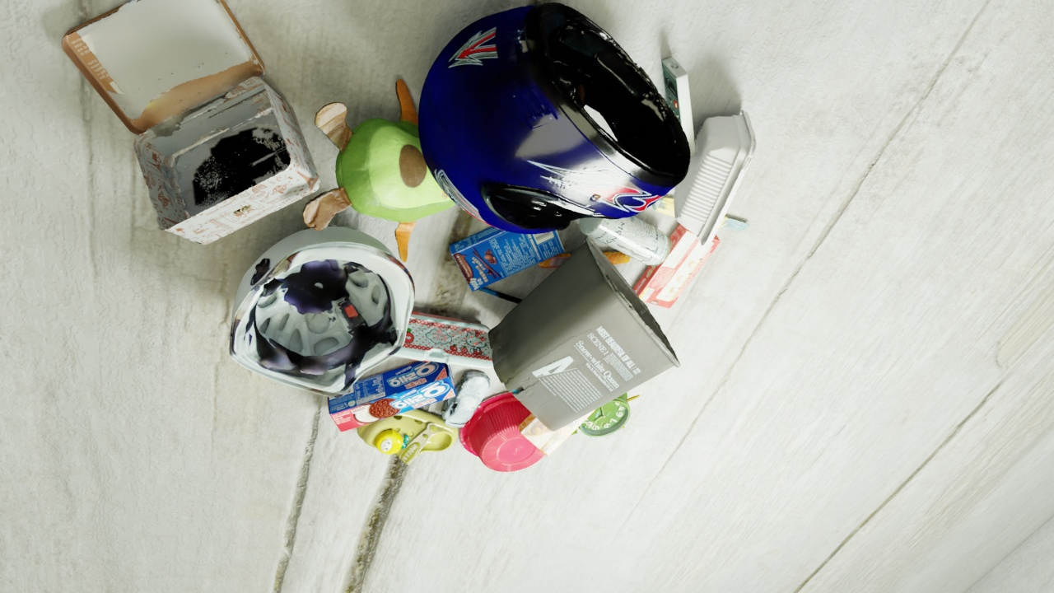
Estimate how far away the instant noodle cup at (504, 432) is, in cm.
140.9
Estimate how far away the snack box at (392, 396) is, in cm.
126.0
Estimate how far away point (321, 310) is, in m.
0.970
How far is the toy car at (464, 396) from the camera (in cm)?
133.3
